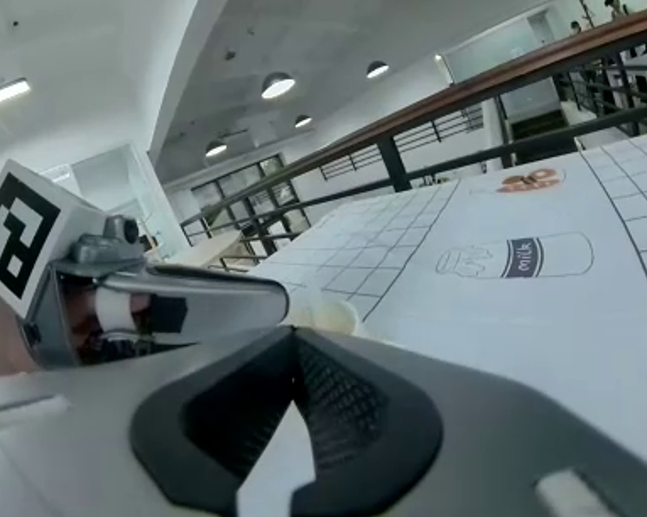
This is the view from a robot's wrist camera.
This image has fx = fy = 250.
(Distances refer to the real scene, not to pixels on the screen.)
Query: Length of the straight line joining the spot at (487, 125) and the spot at (472, 144)?
Result: 1.37 m
Query: From where the camera stands, is the spot at (519, 242) or the spot at (201, 171) closer?
Result: The spot at (519, 242)
Query: So is the spot at (472, 144) further from the camera than 6 m, would you say?
Result: No
Query: How far off is the spot at (487, 125) from whoever took this picture?
Result: 3.17 m
